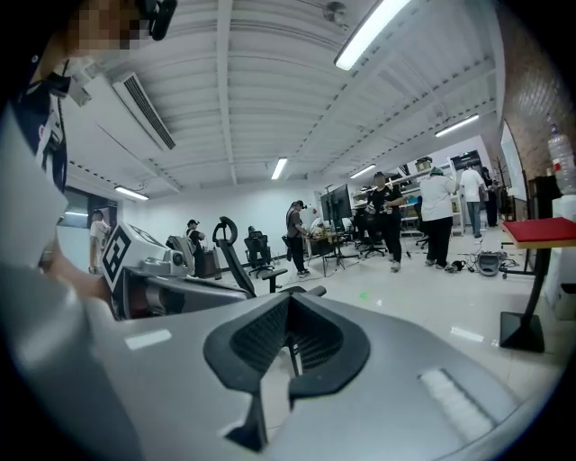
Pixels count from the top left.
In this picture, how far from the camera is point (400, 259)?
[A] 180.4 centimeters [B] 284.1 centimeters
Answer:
[A]
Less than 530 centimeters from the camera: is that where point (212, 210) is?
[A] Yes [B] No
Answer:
[A]
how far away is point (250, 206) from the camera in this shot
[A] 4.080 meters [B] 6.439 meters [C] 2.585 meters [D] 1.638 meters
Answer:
[A]
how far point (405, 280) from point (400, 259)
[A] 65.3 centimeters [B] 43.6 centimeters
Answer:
[B]
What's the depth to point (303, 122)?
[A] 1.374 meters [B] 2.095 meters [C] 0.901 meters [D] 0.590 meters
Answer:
[B]
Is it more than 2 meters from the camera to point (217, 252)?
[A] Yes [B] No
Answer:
[A]
